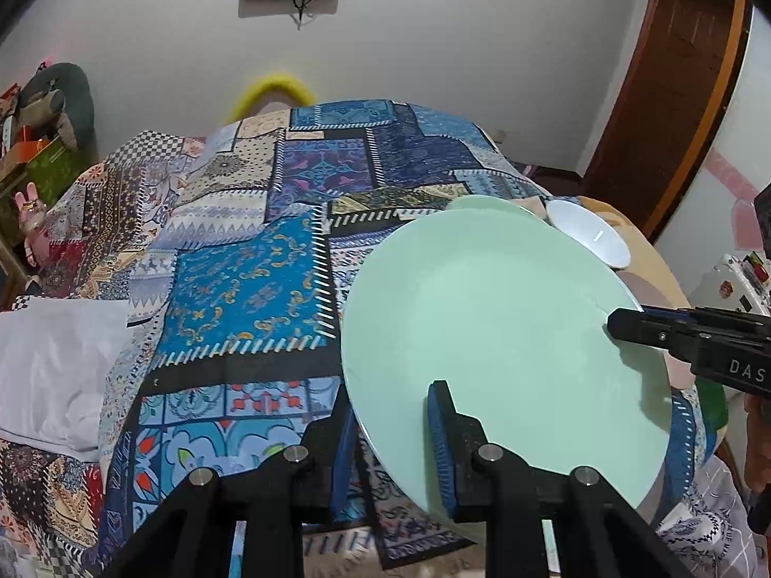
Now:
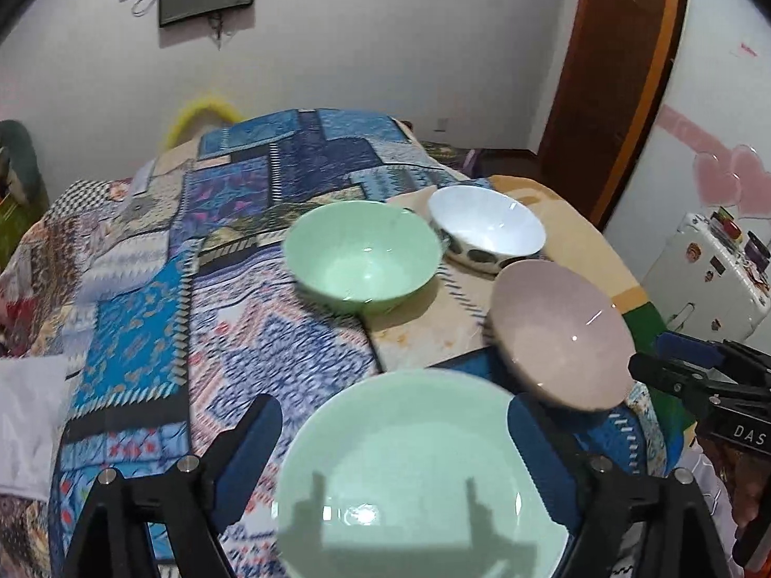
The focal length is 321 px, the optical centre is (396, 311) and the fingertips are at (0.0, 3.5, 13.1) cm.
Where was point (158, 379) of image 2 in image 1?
[300, 330]
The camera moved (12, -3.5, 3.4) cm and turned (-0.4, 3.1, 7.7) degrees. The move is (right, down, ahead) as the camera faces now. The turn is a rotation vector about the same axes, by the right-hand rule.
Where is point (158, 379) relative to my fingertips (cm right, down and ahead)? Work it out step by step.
Same point in image 1: (300, 330)
Lens distortion: too large to triangulate
Depth ≈ 22.5 cm
Right of the camera ≈ -21.2 cm
Down from the camera ≈ 6.1 cm
From the fingertips = (right, down, depth) − fingertips = (-21.2, 6.1, 22.5) − (0.0, 3.5, 13.1) = (-21.2, 2.6, 9.4) cm
Between the fingers? no
